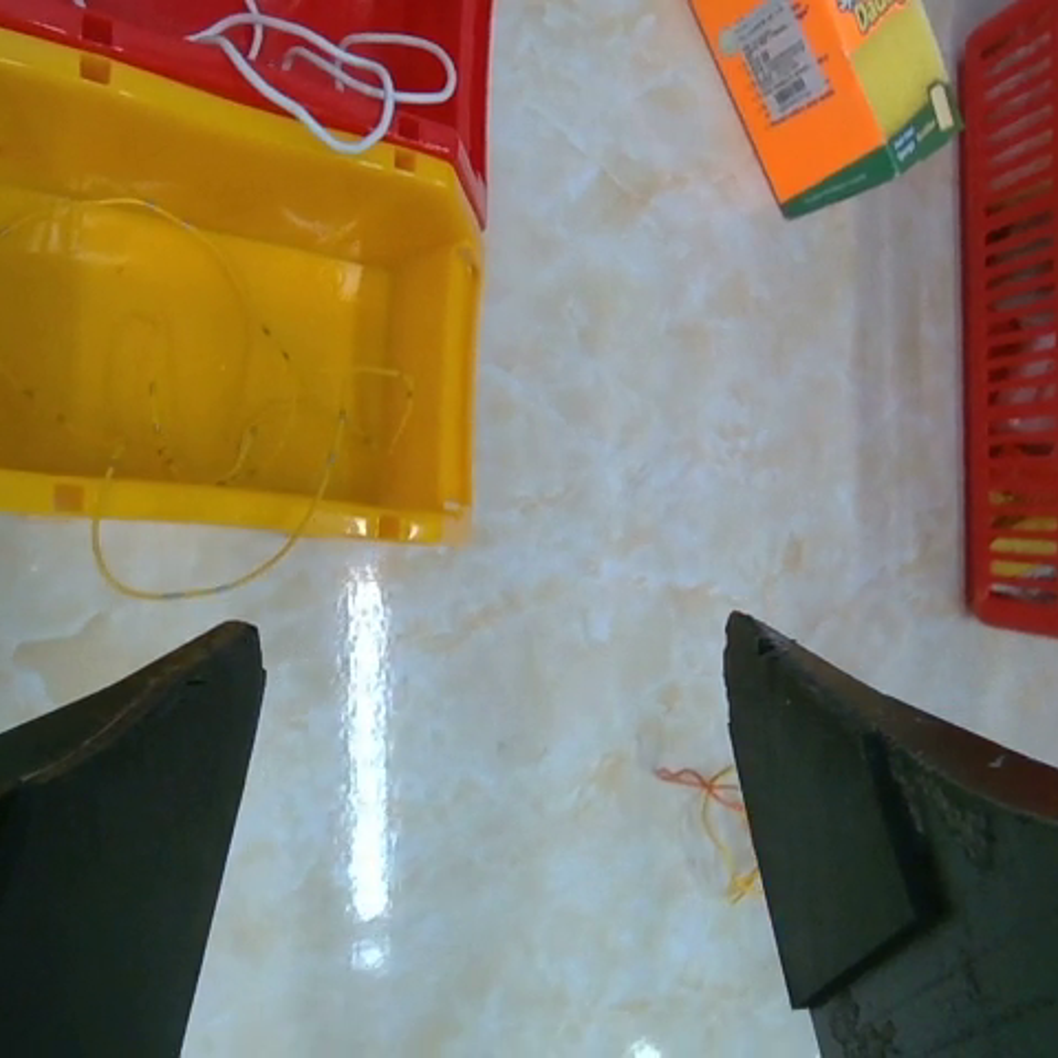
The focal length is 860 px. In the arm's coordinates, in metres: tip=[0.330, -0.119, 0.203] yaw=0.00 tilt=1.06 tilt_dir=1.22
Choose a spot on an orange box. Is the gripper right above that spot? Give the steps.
Orange box: pixel (836, 82)
Going straight down, the gripper lands at: (223, 622)
Error right in the picture ≈ 0.261 m
Error up in the picture ≈ 0.251 m
Picture right, in the arm's axes = (cos(yaw), sin(yaw)) = (cos(0.00), sin(0.00)) = (1.000, 0.000)
Picture up, in the arm's axes = (-sin(yaw), cos(yaw)) = (0.000, 1.000)
Move = error right × picture right + error up × picture up = 0.261 × (1.000, 0.000) + 0.251 × (0.000, 1.000) = (0.261, 0.251) m
Target = tip + move = (0.330, -0.119) + (0.261, 0.251) = (0.591, 0.132) m
Distance to move = √(0.261² + 0.251²) = 0.362 m
Lined up (within 0.02 m)? 0.362 ≥ 0.02, so no
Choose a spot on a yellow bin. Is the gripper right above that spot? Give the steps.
Yellow bin: pixel (199, 318)
Going straight down, the gripper lands at: (223, 622)
Error right in the picture ≈ -0.013 m
Error up in the picture ≈ 0.108 m
Picture right, in the arm's axes = (cos(yaw), sin(yaw)) = (cos(0.00), sin(0.00)) = (1.000, 0.000)
Picture up, in the arm's axes = (-sin(yaw), cos(yaw)) = (0.000, 1.000)
Move = error right × picture right + error up × picture up = -0.013 × (1.000, 0.000) + 0.108 × (0.000, 1.000) = (-0.013, 0.108) m
Target = tip + move = (0.330, -0.119) + (-0.013, 0.108) = (0.317, -0.011) m
Distance to move = √((-0.013)² + 0.108²) = 0.109 m
Lined up (within 0.02 m)? 0.109 ≥ 0.02, so no
